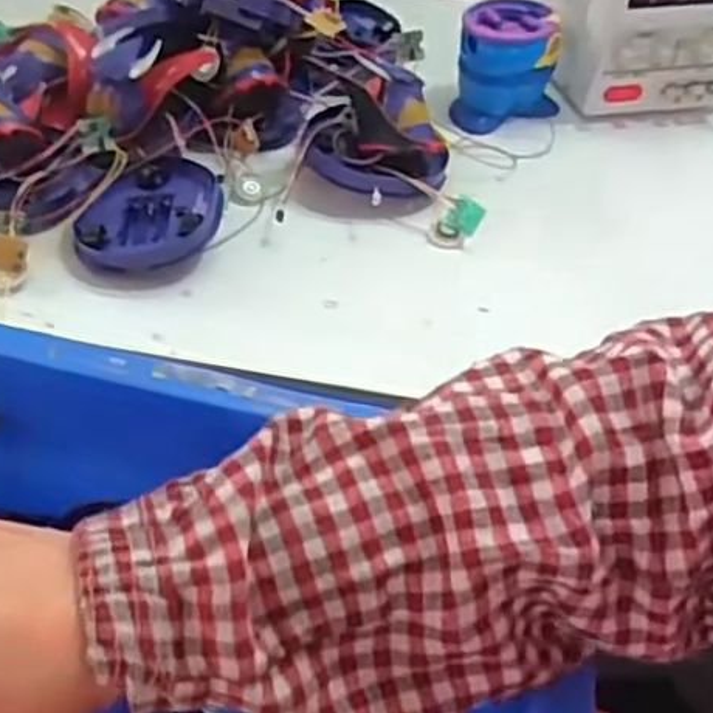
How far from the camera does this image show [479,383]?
31.4 centimetres

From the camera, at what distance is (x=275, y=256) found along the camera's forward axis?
2.121 feet

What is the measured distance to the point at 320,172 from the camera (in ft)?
2.244

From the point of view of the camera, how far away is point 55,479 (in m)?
0.458

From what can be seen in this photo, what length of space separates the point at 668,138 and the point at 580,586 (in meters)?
0.623

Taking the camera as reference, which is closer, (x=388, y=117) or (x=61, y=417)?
(x=61, y=417)

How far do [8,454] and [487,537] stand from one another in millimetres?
270

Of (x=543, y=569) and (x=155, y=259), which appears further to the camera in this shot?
(x=155, y=259)

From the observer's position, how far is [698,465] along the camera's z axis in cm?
28.9

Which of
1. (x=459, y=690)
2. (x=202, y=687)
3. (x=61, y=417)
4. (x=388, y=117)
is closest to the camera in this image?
(x=202, y=687)

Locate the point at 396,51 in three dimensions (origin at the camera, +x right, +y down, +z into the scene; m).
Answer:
(0.030, -0.263, 0.817)

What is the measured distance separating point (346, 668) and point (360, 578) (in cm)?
3.7

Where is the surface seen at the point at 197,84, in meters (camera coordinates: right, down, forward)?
(-0.124, -0.210, 0.707)

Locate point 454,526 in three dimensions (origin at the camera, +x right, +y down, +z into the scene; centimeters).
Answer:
(2.8, 5.0, 28.4)

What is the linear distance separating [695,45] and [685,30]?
0.061ft

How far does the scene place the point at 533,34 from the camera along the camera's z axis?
2.623 ft

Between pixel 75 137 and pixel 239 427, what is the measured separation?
0.361 m

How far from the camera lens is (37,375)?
1.359 feet

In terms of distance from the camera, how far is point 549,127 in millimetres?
812

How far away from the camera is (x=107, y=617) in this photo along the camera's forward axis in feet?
0.851

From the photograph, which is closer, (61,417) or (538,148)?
(61,417)

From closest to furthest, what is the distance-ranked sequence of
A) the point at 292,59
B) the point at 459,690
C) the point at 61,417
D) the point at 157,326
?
the point at 459,690 → the point at 61,417 → the point at 157,326 → the point at 292,59

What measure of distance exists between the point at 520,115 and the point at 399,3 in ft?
0.841
